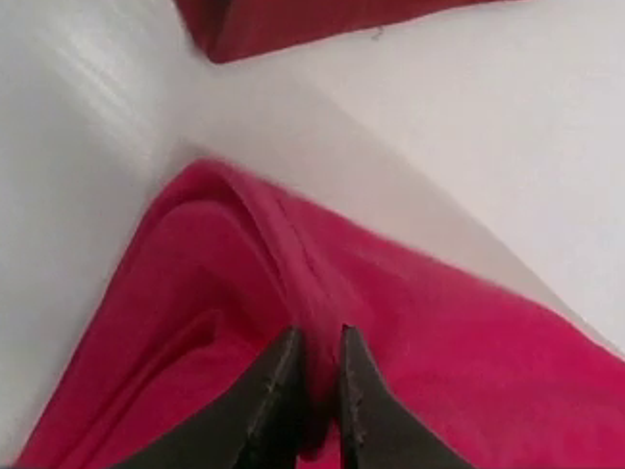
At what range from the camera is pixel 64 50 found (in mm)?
203

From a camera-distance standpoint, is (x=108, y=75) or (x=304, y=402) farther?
(x=108, y=75)

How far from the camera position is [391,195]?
0.825ft

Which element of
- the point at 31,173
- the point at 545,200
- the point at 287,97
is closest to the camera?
the point at 31,173

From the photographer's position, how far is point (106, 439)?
0.221 metres

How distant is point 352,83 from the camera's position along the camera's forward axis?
0.778 ft

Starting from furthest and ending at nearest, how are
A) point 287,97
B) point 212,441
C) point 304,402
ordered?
point 287,97
point 304,402
point 212,441

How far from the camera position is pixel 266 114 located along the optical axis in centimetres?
22.8

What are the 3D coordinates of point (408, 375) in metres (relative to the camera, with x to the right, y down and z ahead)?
(0.034, 0.050, 0.267)

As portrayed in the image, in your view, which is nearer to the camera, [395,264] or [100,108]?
[100,108]

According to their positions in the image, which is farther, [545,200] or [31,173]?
[545,200]

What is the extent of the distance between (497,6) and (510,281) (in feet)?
0.324

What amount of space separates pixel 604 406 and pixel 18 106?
25.1 centimetres

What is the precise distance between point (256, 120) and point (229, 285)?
1.97 inches

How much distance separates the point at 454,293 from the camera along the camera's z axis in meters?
0.263

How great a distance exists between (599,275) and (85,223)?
0.646ft

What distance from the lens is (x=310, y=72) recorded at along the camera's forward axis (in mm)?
231

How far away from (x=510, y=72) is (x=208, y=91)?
106 mm

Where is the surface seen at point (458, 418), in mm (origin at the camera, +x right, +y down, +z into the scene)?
(55, 69, 280)

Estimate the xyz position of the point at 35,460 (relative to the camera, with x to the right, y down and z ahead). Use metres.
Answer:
(-0.080, 0.065, 0.220)

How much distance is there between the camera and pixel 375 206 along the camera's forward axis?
0.250 metres

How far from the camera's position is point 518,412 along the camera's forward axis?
0.958 feet

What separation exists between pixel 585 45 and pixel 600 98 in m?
0.022
